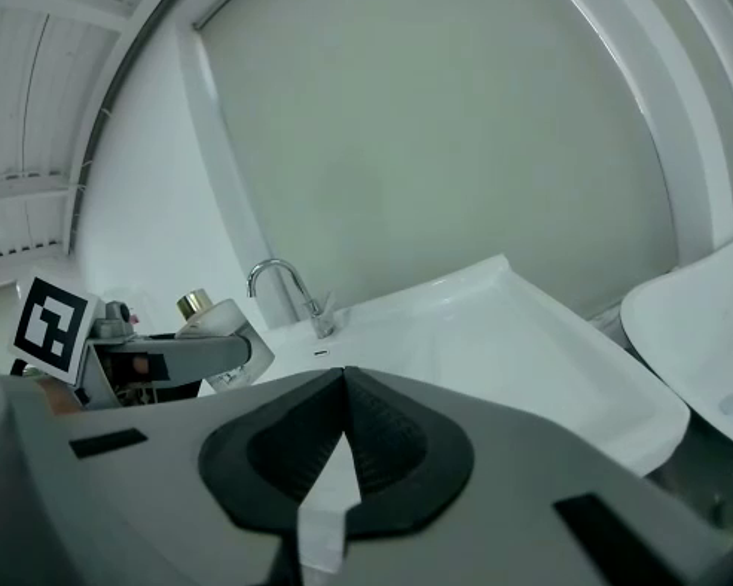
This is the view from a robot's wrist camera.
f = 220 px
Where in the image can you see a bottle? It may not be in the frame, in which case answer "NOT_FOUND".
(223, 320)
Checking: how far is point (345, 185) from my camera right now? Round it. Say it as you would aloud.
sixty-seven centimetres
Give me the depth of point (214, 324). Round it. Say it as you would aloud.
seventeen centimetres
